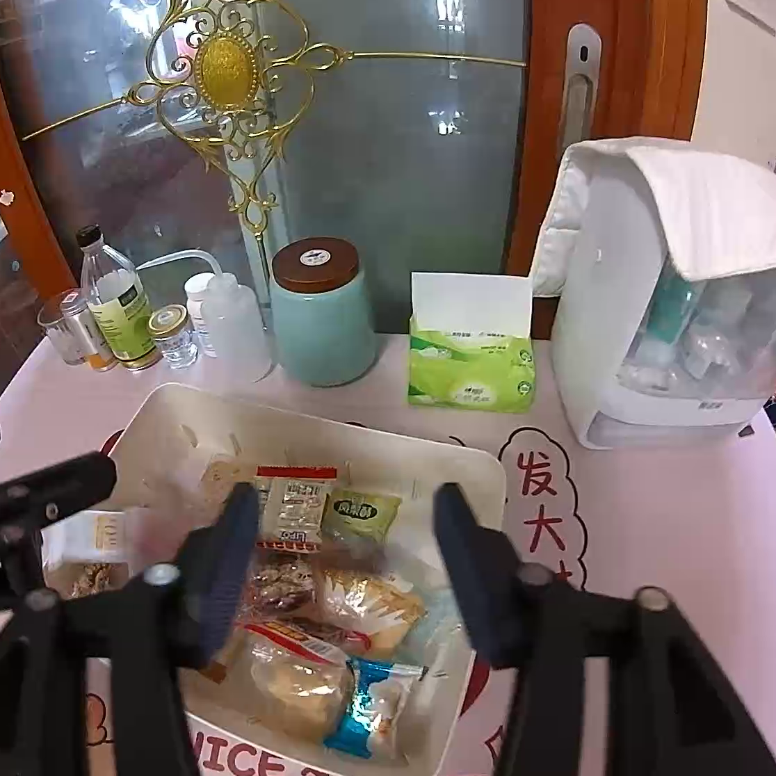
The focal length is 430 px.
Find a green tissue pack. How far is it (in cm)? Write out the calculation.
Location: (469, 325)
Edge pixels: (469, 408), (476, 274)
Size in pixels = √((476 − 469)² + (408 − 274)²) = 134 px
True size ≈ 13.5 cm
Depth = focal length × true size ÷ size in pixels = 430 × 13.5 ÷ 134 = 43.3 cm
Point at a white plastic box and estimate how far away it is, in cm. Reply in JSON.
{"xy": [183, 425], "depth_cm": 40.0}
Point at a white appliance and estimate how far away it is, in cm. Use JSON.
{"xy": [658, 359], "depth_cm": 30.3}
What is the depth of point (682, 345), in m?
0.298
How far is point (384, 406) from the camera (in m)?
0.444
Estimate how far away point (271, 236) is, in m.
0.475
